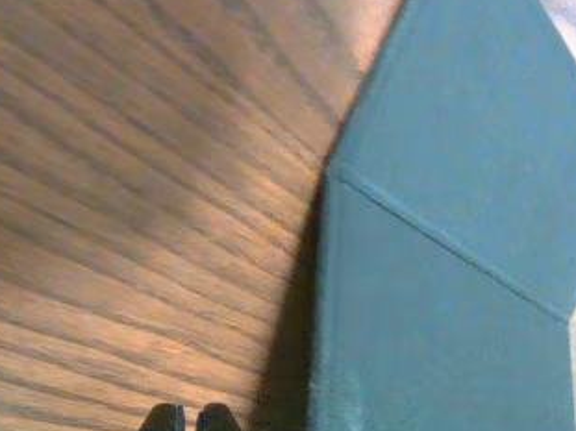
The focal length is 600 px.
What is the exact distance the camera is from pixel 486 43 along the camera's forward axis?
187 mm

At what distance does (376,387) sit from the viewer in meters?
0.176

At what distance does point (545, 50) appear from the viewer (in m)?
0.212

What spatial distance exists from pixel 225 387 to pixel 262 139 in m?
0.064

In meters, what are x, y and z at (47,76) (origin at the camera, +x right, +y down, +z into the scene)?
(-0.041, -0.024, 0.097)

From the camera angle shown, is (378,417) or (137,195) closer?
(137,195)

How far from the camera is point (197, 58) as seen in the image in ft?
0.385

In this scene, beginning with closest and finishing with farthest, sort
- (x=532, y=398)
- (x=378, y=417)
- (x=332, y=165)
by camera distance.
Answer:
(x=332, y=165) < (x=378, y=417) < (x=532, y=398)

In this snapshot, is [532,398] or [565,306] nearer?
[532,398]

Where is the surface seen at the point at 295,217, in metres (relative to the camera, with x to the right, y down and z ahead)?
(0.001, 0.000, 0.152)

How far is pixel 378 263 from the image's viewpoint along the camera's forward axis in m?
0.178

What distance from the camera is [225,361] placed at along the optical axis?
15.0cm

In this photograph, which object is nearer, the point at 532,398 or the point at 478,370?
the point at 478,370

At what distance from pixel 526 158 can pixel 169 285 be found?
0.150 m

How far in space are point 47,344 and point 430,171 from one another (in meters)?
0.122

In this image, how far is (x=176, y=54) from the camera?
11.4cm

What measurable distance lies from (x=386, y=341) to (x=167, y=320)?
0.073 meters

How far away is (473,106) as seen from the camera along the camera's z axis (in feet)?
0.627

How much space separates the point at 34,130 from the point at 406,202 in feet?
0.377

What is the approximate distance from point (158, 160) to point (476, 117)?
0.375 ft

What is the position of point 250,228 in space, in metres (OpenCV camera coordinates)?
(-0.009, 0.003, 0.142)

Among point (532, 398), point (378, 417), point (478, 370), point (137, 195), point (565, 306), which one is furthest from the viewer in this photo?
point (565, 306)

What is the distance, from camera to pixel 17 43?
9.2 centimetres
